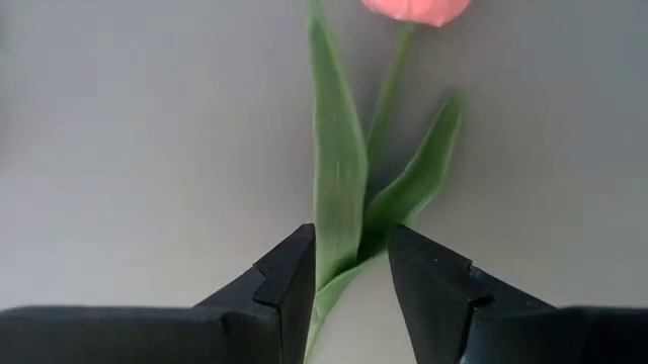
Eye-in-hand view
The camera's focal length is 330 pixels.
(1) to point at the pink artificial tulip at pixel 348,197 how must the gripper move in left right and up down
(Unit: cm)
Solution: 0.3 centimetres to the left; 1.3 centimetres up
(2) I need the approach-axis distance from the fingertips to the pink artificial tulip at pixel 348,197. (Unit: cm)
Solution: 0.7 centimetres
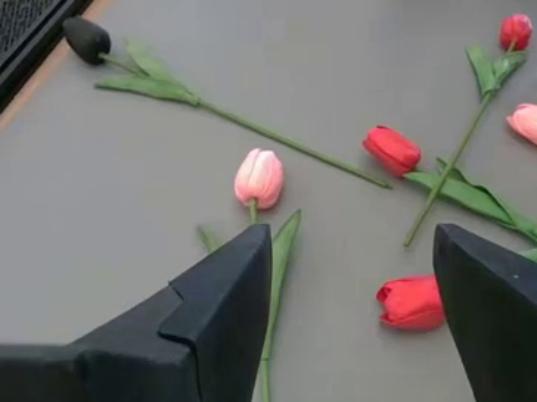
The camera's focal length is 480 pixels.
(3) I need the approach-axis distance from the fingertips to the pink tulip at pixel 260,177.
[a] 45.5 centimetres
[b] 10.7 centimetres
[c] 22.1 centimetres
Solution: [c] 22.1 centimetres
